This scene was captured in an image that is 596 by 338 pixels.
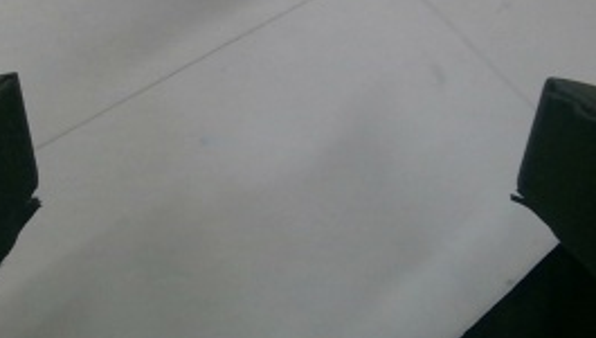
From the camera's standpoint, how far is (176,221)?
129 millimetres

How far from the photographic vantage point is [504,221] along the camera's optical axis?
148mm

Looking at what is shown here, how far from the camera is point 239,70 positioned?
150mm

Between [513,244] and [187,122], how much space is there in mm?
99

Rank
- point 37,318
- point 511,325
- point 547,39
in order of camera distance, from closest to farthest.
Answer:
1. point 37,318
2. point 511,325
3. point 547,39

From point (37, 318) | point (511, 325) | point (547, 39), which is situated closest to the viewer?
point (37, 318)

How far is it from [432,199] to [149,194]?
3.18 inches

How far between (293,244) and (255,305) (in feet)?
0.062

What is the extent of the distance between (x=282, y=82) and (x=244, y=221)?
0.047m

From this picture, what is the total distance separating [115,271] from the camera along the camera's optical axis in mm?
121

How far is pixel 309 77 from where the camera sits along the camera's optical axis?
15.5 cm

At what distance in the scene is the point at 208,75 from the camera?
0.148 meters

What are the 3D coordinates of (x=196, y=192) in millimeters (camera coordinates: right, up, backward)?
(-28, -6, -133)

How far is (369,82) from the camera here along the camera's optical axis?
15.8 centimetres

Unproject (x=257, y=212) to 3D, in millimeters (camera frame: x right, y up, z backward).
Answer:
(-11, -12, -134)

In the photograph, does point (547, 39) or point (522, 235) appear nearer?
point (522, 235)

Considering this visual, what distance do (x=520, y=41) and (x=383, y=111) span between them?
0.062m

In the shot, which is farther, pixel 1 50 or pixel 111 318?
pixel 1 50

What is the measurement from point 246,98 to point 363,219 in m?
0.050

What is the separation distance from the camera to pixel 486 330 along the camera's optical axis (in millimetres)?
135

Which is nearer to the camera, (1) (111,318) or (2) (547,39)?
(1) (111,318)

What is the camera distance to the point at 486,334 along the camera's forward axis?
0.135 m

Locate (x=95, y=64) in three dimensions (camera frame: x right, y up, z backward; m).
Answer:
(-0.062, 0.032, -0.142)
